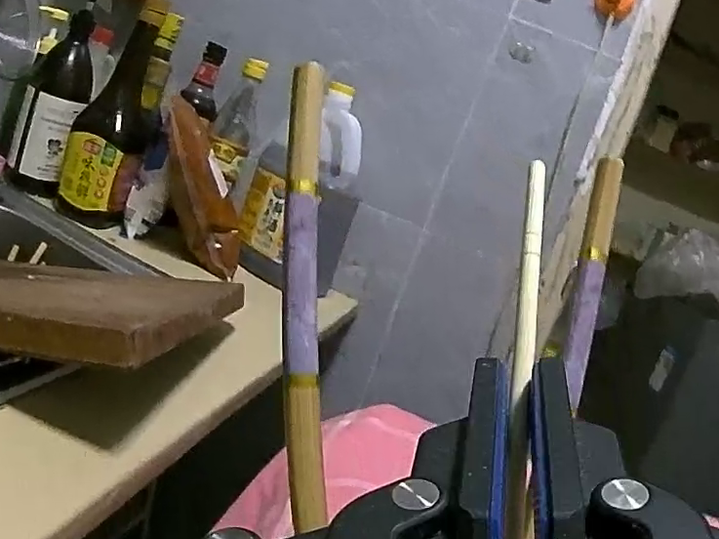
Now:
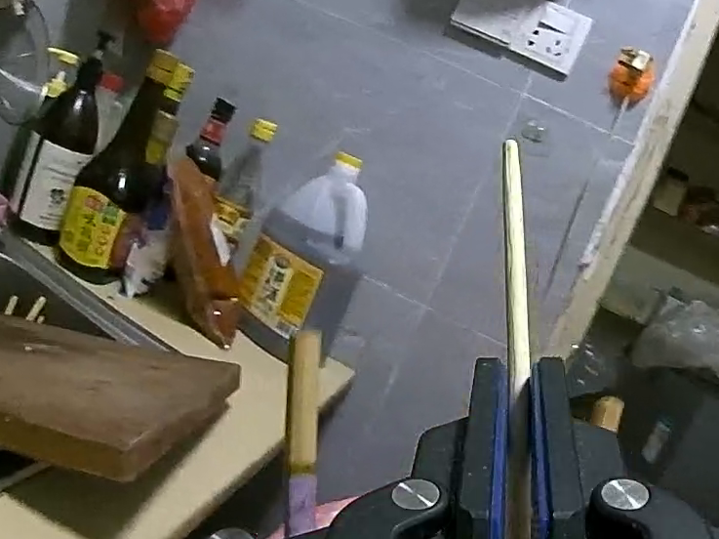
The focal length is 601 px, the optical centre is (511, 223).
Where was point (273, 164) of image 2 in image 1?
[267, 101]
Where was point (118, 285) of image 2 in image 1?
[119, 229]
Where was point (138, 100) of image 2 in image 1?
[130, 45]
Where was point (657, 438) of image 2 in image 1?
[662, 367]
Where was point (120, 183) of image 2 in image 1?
[117, 124]
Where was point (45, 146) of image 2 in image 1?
[40, 98]
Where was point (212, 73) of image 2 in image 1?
[201, 21]
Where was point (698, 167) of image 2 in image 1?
[687, 105]
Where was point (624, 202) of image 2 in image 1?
[616, 118]
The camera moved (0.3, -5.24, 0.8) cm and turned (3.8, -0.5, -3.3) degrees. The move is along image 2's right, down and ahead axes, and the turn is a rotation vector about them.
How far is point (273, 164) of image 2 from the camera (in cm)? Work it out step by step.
Same point in image 1: (267, 101)
Lens distortion: too large to triangulate
Estimated depth ≈ 76.1 cm
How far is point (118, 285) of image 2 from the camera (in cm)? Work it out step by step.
Same point in image 1: (119, 229)
Lens distortion: too large to triangulate
Estimated depth ≈ 59.1 cm
